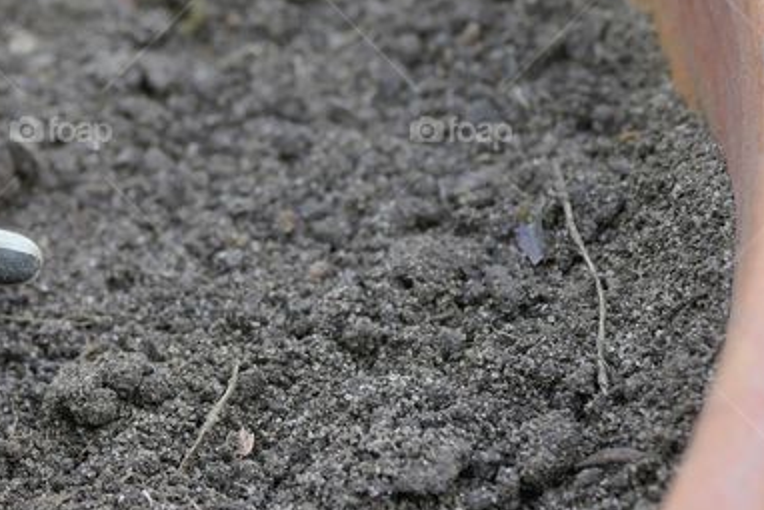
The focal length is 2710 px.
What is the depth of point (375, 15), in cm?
29.8
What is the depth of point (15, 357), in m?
0.265
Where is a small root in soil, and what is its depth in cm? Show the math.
Position in the image: (593, 275)
Edges: (561, 165), (607, 393)
Apparent span = √((607 − 561)² + (393 − 165)²) = 233 px
Physical span ≈ 2.3 cm
Depth = focal length × physical span ÷ apparent span = 2710 × 2.3 ÷ 233 = 26.8 cm
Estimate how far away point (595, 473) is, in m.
0.238
